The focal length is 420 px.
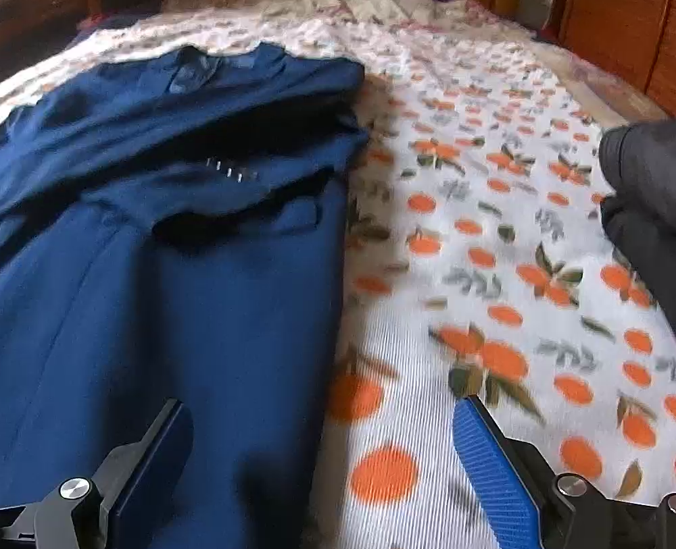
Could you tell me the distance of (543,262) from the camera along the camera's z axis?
9.96 inches

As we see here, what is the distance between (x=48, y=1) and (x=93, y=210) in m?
1.79

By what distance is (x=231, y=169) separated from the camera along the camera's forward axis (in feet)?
0.92

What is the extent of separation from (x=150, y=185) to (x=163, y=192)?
1.7 centimetres

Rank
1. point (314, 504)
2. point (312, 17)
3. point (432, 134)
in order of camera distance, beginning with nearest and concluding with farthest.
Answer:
point (314, 504) → point (432, 134) → point (312, 17)

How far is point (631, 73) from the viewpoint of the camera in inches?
30.77

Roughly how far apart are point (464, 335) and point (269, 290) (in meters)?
0.09

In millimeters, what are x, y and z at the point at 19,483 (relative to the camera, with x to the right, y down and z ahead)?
(-115, 74, 102)

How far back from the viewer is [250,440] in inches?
4.73

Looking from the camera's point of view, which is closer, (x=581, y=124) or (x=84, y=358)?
(x=84, y=358)

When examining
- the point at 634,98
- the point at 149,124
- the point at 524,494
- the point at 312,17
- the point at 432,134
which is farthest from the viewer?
the point at 312,17

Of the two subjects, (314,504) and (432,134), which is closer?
(314,504)

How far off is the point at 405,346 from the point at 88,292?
0.14m

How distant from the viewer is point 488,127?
0.43 m

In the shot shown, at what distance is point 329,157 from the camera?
29.6 centimetres

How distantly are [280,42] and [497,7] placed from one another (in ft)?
4.33

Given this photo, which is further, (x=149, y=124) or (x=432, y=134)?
(x=432, y=134)

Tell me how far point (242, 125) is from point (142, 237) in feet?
0.55

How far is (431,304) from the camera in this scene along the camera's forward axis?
205 millimetres

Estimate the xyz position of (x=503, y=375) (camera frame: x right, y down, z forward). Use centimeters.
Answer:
(6.9, 4.1, 16.0)

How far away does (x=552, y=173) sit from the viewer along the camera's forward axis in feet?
1.15

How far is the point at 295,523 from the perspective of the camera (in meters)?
0.10

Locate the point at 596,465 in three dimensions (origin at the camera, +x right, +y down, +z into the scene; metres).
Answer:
(0.098, 0.070, 0.122)
